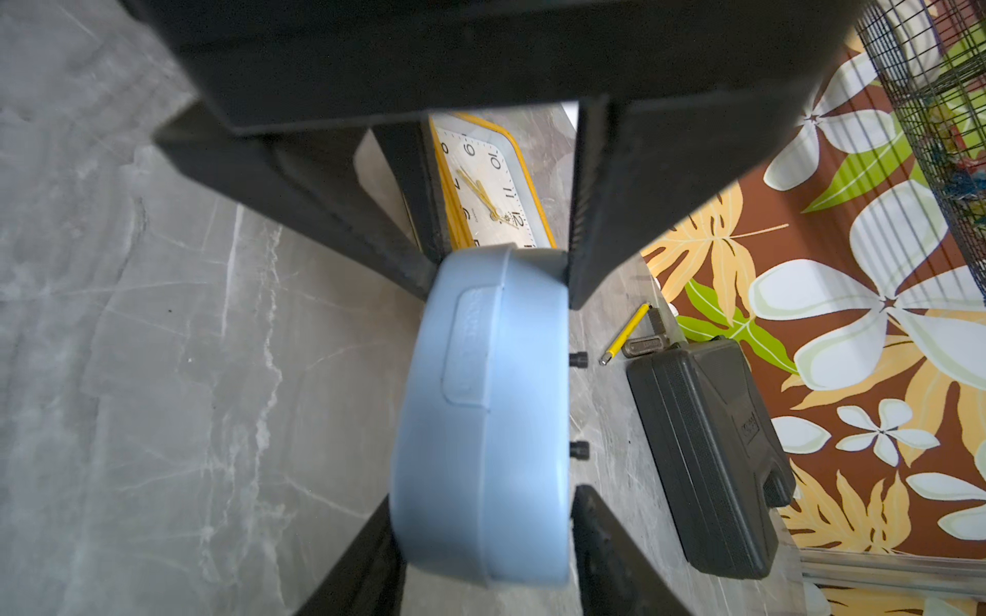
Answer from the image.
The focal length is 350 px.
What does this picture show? A black gripper holds a light blue object above a grey marbled surface, with a clock, a case and floral fabric nearby.
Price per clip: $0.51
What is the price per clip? The price per clip is $0.51.
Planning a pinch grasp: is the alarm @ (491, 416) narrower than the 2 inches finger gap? Yes
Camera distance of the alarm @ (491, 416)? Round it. About 3 inches
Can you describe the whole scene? A black gripper is around a pale blue, rounded object over a grey surface with marble-like veins. Behind it is a yellow-framed clock with a white face, and to the right are a dark hard case and a small yellow item. Brown fabric with large white flowers and leaves fills the right side, with part of a black wire mesh in the top corner.
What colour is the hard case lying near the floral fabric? The hard case is black.
